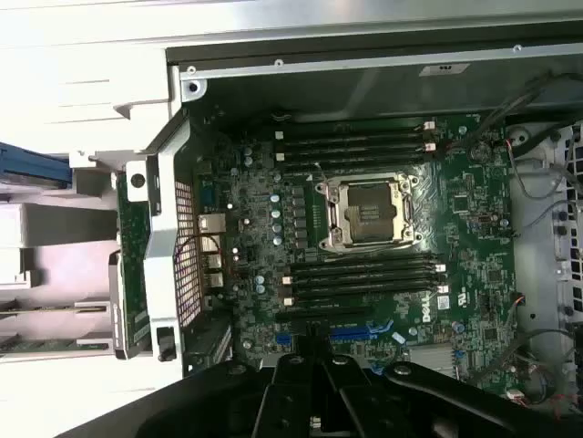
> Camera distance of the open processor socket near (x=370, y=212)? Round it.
0.35 m.
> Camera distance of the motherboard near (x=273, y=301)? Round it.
0.35 m.
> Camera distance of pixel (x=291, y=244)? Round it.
0.35 m.
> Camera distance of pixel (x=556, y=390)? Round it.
0.36 m.
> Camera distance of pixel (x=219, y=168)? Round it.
0.35 m.
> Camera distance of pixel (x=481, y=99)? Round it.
0.32 m.
